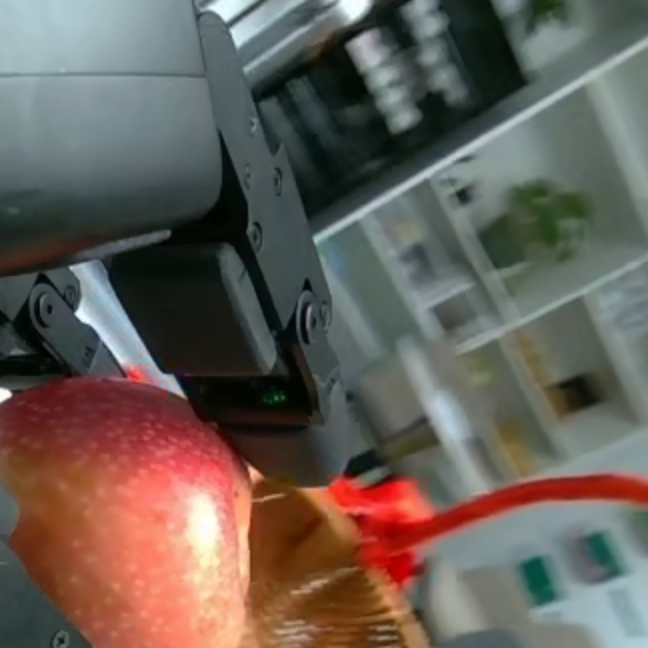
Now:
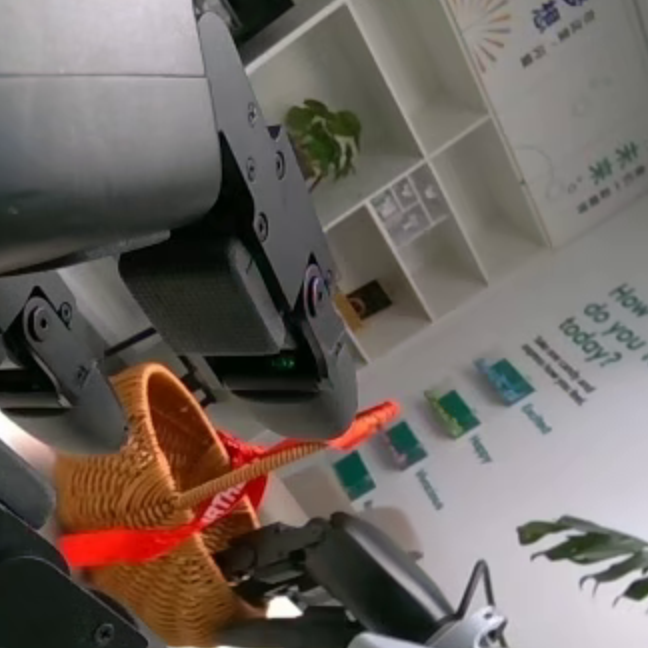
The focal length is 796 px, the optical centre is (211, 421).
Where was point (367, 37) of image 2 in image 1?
[608, 117]
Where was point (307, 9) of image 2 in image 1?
[544, 86]
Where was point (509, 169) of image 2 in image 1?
out of view
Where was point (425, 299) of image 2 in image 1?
[644, 399]
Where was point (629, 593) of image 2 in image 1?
out of view
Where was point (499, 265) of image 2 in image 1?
out of view
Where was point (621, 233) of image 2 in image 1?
out of view
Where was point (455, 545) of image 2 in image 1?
out of view
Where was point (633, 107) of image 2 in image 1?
out of view
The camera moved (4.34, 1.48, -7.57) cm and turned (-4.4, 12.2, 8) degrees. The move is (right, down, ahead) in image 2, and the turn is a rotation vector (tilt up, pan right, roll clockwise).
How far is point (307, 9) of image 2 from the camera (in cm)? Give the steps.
In image 1: (544, 86)
Lens distortion: small
Corrected for the turn = (544, 86) rotated by (4.4, -12.2, -8) degrees = (316, 2)
Shift in x = 316 − 307 = 9 px, too small to triangulate
Depth ≈ 332.8 cm
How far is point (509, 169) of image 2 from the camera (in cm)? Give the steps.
In image 1: out of view, so can't triangulate
Depth ≈ 374.6 cm
